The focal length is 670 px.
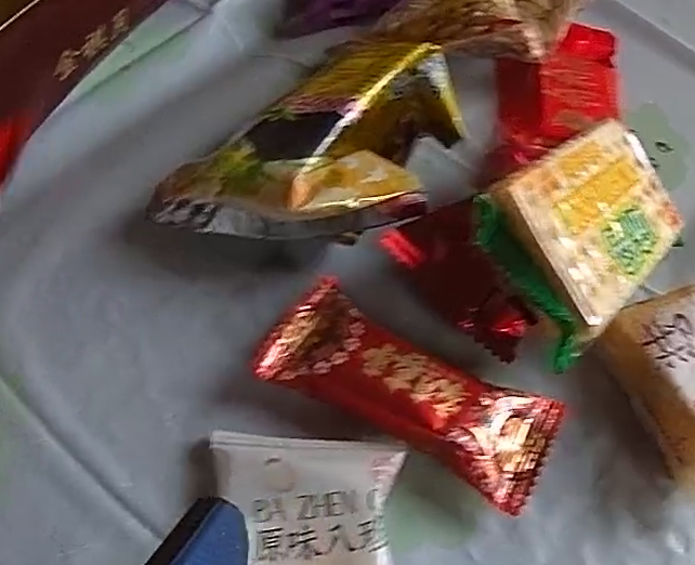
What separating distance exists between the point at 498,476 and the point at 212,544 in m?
0.088

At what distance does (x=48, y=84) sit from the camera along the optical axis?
0.229m

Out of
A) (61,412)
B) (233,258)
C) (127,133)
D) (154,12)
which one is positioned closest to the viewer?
(61,412)

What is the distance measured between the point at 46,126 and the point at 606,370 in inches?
8.99

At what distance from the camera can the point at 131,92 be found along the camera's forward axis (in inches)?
10.11

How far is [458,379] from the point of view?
0.175 m

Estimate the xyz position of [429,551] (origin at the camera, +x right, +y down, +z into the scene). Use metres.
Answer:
(0.019, 0.070, 0.163)

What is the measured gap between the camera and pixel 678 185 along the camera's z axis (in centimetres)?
25.3

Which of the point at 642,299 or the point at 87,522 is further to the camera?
the point at 642,299

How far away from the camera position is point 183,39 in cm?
27.5

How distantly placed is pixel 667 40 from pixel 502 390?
0.245 metres

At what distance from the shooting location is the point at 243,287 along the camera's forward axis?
0.204 m

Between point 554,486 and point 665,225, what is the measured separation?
9.8cm

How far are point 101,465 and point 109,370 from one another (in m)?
0.028

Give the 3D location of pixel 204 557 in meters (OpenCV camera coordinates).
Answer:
(-0.025, 0.043, 0.099)

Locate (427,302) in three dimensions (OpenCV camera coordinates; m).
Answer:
(0.025, 0.006, 0.207)

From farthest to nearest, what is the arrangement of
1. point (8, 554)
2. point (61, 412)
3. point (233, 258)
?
1. point (233, 258)
2. point (61, 412)
3. point (8, 554)

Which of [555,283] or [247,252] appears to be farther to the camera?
[247,252]

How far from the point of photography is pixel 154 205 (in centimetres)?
20.1

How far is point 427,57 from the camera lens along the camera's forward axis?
0.731ft

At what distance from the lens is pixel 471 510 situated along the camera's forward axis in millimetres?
170

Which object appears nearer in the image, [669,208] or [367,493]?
[367,493]
